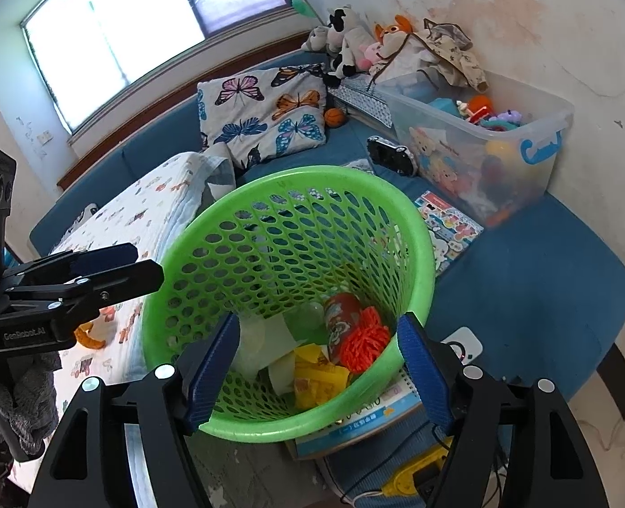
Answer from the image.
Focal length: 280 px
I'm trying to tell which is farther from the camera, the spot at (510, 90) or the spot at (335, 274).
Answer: the spot at (510, 90)
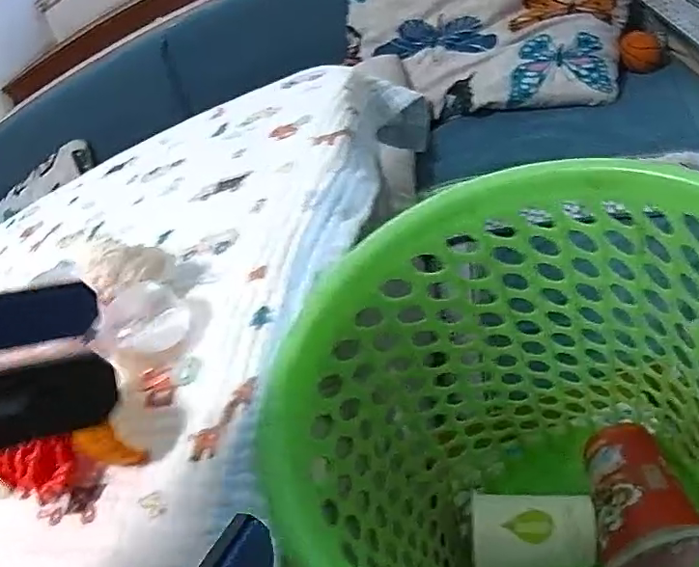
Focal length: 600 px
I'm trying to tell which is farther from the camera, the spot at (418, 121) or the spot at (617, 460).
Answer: the spot at (418, 121)
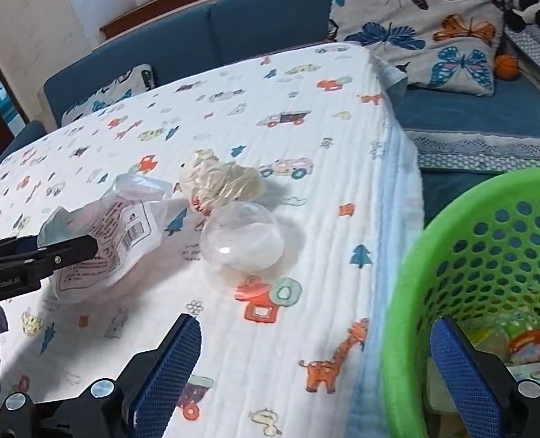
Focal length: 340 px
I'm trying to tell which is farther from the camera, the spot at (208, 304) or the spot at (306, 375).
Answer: the spot at (208, 304)
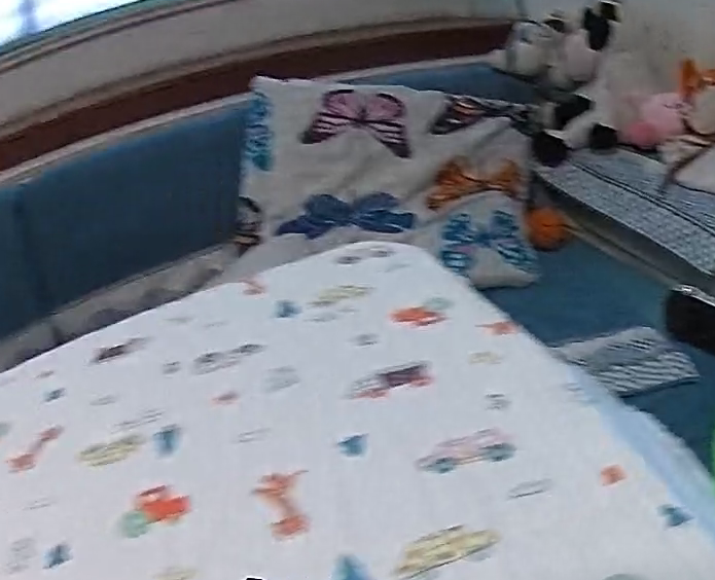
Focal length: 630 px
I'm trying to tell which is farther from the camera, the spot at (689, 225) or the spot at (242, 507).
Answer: the spot at (689, 225)
